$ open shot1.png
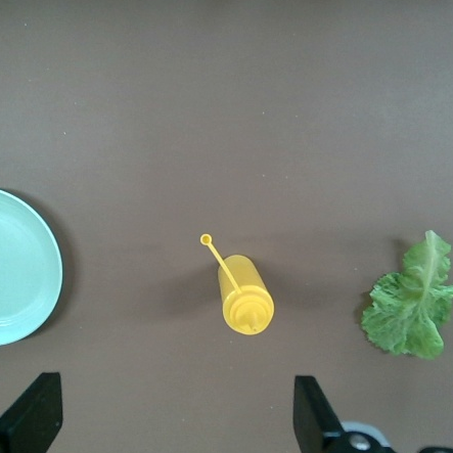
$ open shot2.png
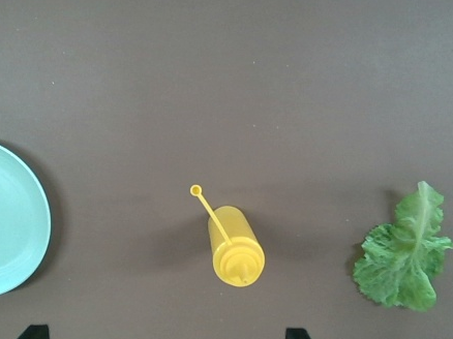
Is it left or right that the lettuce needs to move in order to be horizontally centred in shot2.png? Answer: left
